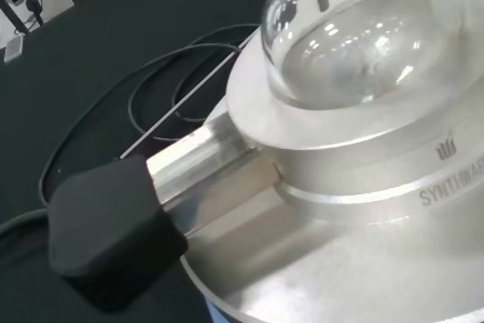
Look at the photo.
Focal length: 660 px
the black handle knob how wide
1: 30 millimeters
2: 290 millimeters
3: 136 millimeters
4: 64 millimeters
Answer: 1
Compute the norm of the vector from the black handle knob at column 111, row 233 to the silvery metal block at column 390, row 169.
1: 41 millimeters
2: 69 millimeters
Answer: 2
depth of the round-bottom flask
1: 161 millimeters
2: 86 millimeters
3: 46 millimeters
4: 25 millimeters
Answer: 1
